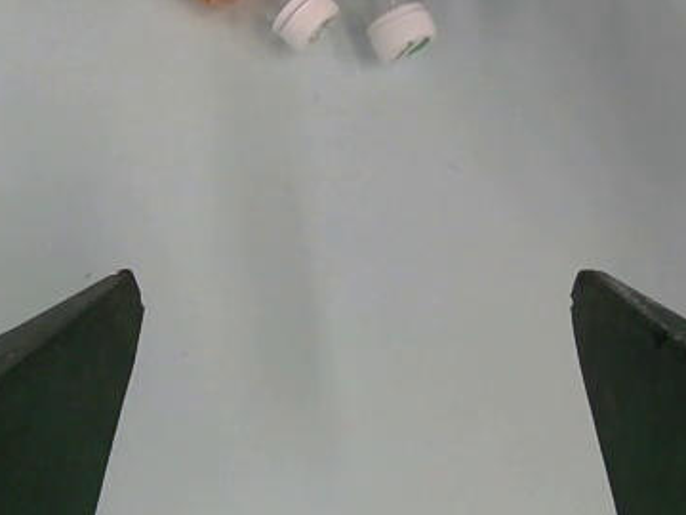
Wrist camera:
Distance from the point at (298, 23) to the point at (667, 428) in centimeters? Just the number. Answer: 28.1
Distance from the point at (343, 254) to the point at (391, 445) in centimeters? Just the number. Answer: 9.3
Distance from the point at (218, 359) to the point at (237, 384) in centimeters? Just the number. Answer: 1.4
Estimate how far from the lens the point at (218, 359) is. (Unit: centimeters) Just the number. Answer: 34.4
I want to know how far the point at (237, 384) is from the camera. (Unit: centimeters) Just the number. Answer: 34.5
Depth check: is the point at (620, 90) in front of the point at (298, 23) from the camera's point of view? Answer: no
nearer the camera? the point at (391, 445) or the point at (667, 428) Answer: point at (667, 428)
If I'm looking through this camera, how far away is the point at (343, 254) in centimeters? Just the number. Answer: 36.8
